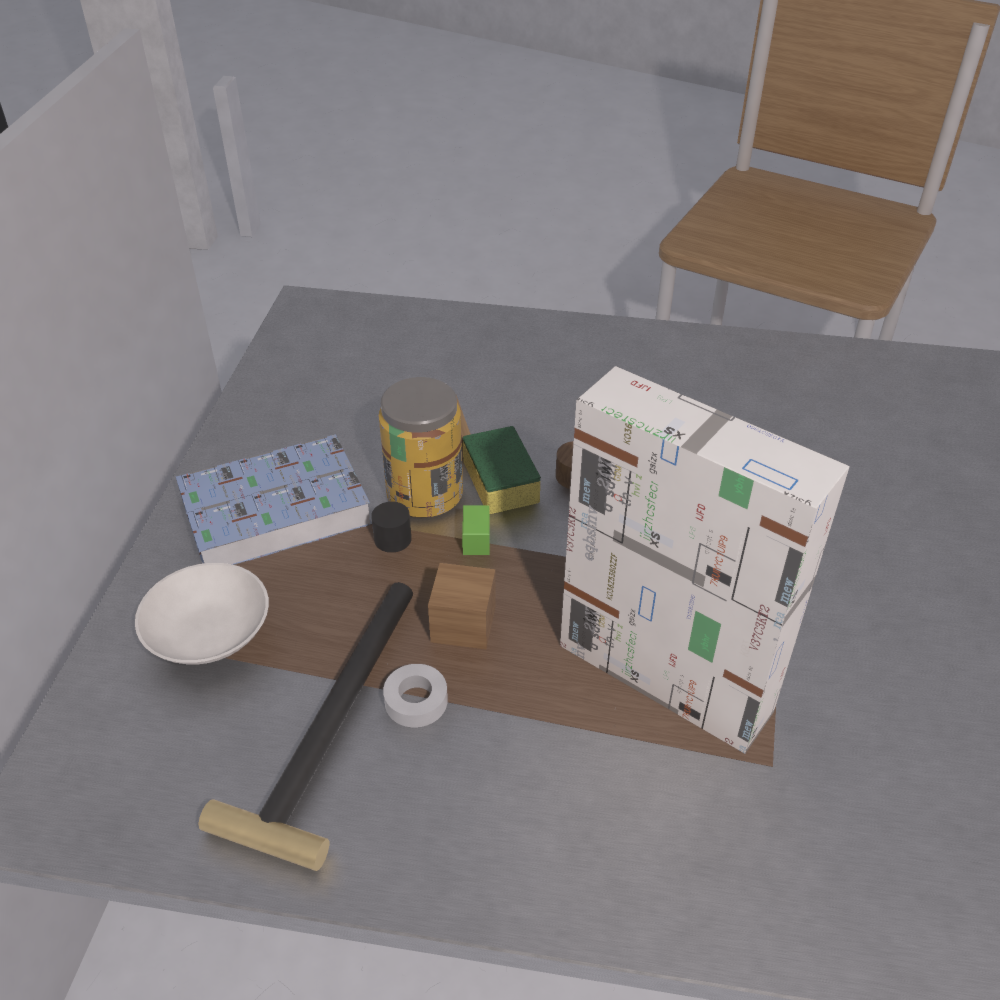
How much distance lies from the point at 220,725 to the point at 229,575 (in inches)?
6.75

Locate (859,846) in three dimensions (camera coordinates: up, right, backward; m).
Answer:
(-0.297, 0.309, -0.899)

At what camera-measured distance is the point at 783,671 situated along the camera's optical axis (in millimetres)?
941

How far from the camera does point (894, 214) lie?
2.073m

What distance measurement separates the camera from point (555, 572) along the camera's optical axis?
3.706ft

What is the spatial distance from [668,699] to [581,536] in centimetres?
18.7

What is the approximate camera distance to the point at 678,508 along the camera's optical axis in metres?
0.838

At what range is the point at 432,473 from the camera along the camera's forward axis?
3.743 feet

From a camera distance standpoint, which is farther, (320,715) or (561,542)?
(561,542)

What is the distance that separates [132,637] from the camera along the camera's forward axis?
3.492 feet

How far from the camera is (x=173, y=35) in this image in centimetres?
251.9

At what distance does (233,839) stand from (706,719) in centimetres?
43.4

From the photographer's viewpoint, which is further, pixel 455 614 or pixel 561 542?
pixel 561 542

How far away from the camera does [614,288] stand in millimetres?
2726

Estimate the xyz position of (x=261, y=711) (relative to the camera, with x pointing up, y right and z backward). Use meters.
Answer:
(-0.202, -0.227, -0.999)

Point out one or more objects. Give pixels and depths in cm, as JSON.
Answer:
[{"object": "box", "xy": [691, 551], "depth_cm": 85.6}]

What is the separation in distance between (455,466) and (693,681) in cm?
36.7

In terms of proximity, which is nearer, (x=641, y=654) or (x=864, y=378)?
(x=641, y=654)
